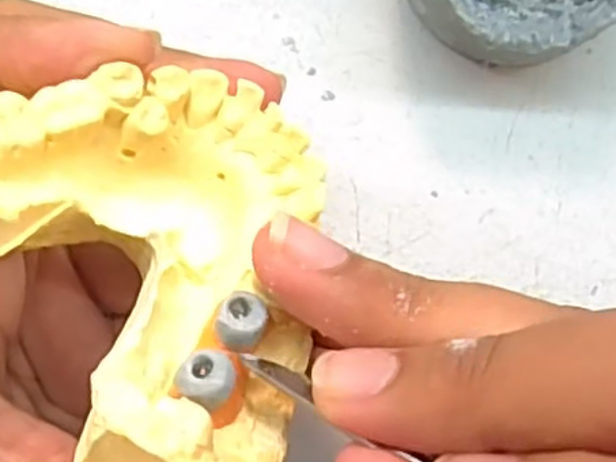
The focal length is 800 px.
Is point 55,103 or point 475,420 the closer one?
point 475,420

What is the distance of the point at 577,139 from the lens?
176mm

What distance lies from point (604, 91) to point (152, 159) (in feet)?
0.340

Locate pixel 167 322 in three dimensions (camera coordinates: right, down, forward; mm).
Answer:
(-20, 13, 118)

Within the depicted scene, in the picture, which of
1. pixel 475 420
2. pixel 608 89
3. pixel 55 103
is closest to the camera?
pixel 475 420

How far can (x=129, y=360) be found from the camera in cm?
10.9

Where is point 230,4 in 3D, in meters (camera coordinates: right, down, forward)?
(-0.017, -0.050, 0.174)

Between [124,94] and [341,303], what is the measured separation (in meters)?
0.045

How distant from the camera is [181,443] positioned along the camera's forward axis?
0.095 metres

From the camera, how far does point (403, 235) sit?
0.180m

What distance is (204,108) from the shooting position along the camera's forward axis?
0.418 feet

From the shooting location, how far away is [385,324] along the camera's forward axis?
105 millimetres

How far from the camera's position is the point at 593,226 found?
0.178m

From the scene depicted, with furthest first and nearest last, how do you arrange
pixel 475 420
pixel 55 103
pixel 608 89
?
pixel 608 89
pixel 55 103
pixel 475 420

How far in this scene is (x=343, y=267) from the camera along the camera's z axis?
0.107 metres

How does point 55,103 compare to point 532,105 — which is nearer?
point 55,103

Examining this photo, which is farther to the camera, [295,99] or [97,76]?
[295,99]

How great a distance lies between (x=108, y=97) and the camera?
116 mm

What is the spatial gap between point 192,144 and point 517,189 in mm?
82

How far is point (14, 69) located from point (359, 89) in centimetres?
8.1

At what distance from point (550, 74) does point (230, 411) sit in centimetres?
10.6

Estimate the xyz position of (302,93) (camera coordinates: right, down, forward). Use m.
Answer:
(-0.001, -0.031, 0.176)
